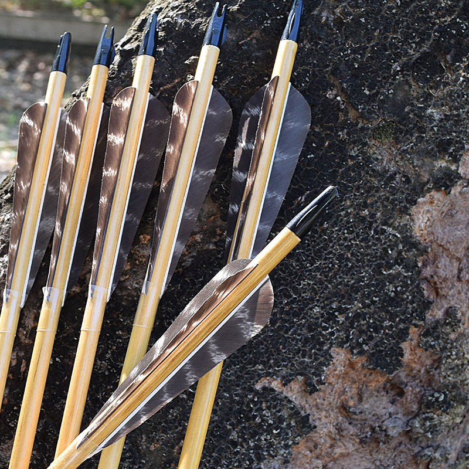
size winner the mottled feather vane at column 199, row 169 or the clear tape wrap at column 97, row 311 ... The mottled feather vane.
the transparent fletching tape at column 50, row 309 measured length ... 23mm.
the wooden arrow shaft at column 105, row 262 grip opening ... 7mm.
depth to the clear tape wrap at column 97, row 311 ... 422mm.
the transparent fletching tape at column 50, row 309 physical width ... 10mm.
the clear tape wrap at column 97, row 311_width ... 9mm.
